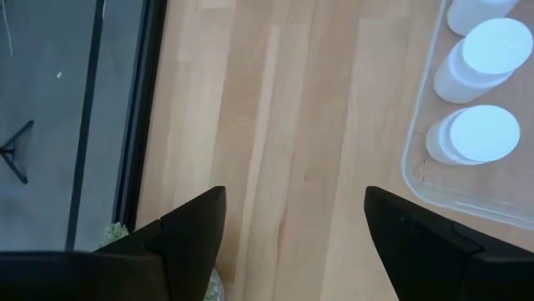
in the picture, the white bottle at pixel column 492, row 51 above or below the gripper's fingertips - Above.
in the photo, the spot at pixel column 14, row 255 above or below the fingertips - Below.
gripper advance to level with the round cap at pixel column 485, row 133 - 6.0 centimetres.
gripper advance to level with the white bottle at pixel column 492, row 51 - 8.1 centimetres.
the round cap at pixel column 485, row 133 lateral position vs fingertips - 12.0 centimetres right.
